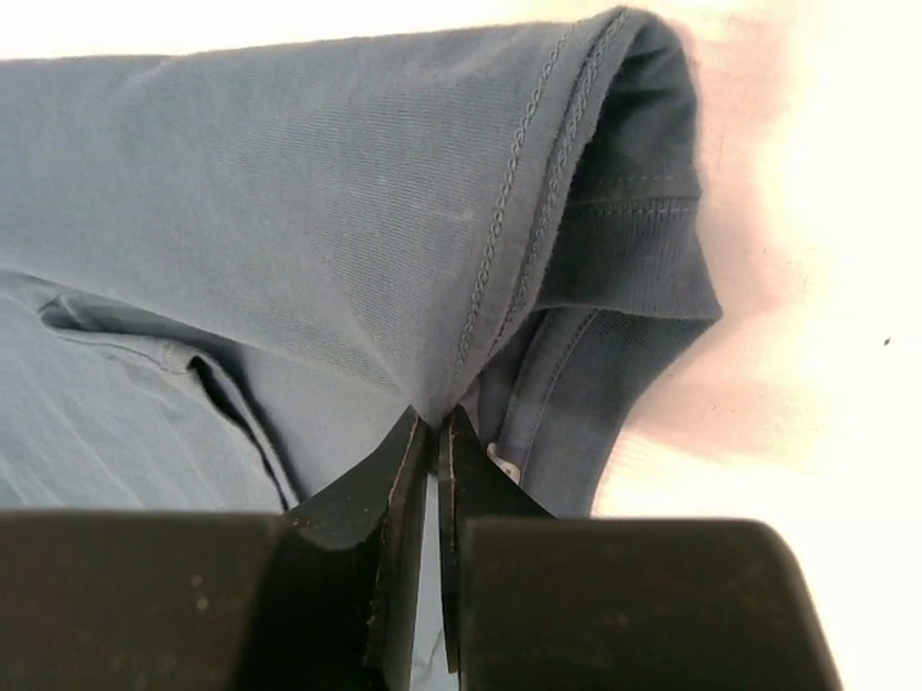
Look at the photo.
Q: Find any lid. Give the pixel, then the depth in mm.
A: I can't tell, because I don't see any lid.
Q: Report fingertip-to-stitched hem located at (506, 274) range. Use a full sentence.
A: The gap between the jaw tips and the stitched hem located at (506, 274) is about 51 millimeters.
